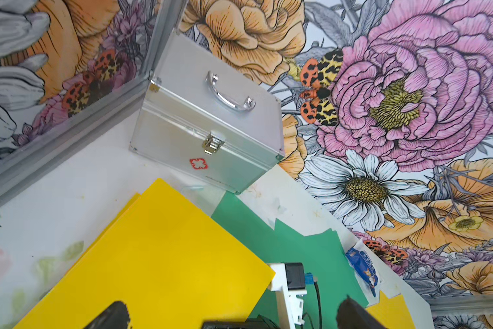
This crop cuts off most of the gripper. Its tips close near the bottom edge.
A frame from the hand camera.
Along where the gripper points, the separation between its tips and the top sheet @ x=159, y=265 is 14 cm.
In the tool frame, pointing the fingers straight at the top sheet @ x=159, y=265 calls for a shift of 10 cm left and 11 cm down.
